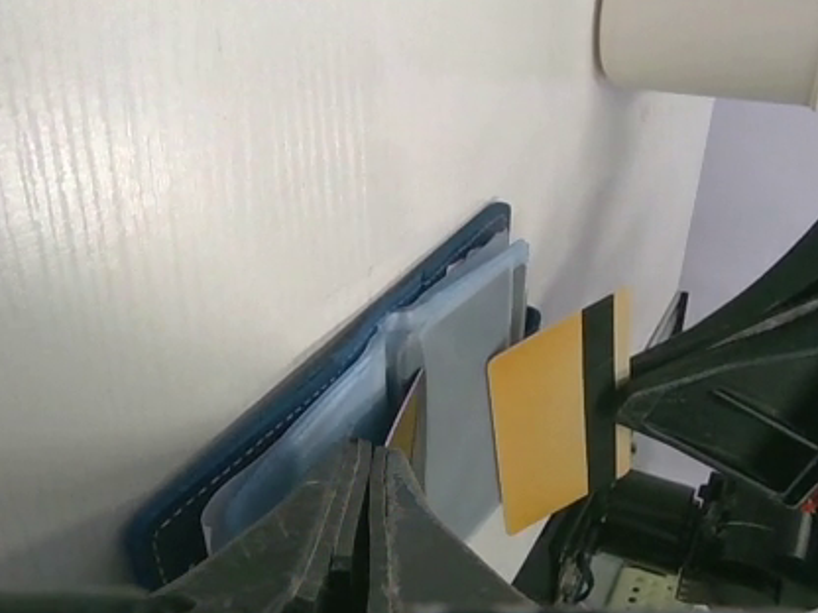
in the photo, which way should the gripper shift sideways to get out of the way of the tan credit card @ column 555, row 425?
left

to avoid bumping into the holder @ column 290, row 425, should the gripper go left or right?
right

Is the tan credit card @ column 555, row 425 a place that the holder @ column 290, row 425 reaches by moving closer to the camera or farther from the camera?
farther

